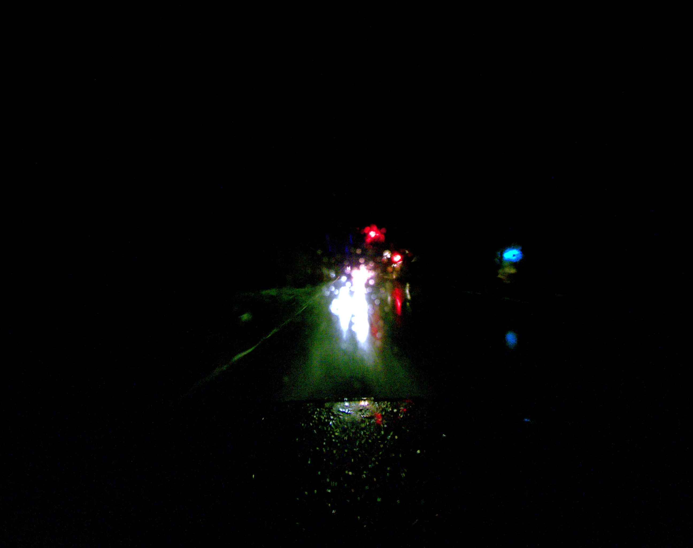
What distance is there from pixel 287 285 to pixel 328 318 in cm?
1668

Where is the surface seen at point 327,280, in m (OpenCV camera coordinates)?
(-2.60, 0.47, 31.31)

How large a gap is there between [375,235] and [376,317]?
1086 inches

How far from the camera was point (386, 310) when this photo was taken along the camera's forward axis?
10.2m

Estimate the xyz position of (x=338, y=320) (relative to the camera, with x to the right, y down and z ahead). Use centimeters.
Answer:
(-30, 149, 831)

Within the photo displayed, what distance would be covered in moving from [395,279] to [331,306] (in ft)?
72.8

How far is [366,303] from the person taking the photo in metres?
12.3

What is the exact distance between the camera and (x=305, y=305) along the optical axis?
40.2 feet

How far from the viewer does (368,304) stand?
12.0 m

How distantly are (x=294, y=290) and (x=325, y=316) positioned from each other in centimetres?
1281

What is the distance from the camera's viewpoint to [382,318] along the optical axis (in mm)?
8492

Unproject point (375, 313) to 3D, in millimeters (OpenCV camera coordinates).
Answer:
(1091, 1419, 9522)

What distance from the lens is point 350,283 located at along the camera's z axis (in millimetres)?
23608

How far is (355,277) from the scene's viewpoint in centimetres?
2509

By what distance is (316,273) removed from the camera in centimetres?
3057

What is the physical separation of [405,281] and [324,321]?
21225 mm

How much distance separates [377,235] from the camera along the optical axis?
35.1m

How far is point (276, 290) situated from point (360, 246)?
3200 centimetres
